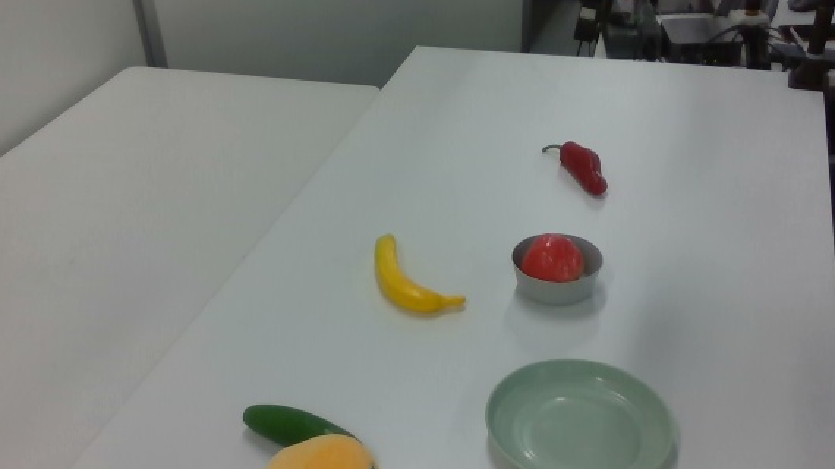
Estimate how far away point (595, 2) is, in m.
0.951
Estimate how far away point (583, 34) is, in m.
0.989
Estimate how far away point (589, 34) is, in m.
0.992
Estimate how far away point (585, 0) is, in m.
0.955
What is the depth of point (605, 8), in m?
1.062
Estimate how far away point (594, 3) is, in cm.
95.4
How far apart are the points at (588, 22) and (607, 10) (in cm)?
10.0
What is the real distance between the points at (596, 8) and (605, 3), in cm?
9.8
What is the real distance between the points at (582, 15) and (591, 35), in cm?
2.6
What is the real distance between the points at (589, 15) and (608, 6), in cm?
10.1
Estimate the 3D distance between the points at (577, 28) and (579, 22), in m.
0.007
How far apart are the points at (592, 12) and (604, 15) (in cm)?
10.3
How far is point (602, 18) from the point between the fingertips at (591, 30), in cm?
4.4
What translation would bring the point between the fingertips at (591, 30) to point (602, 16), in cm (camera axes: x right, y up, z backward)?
2.1, 2.4, -3.0
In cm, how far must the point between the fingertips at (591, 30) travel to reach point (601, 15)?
4.4
